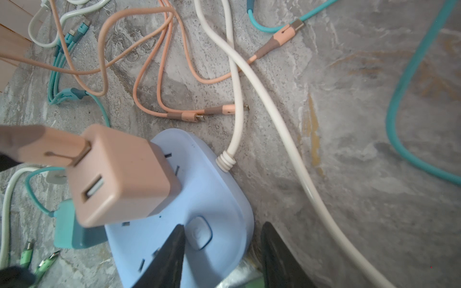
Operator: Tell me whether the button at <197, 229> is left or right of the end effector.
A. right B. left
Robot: B. left
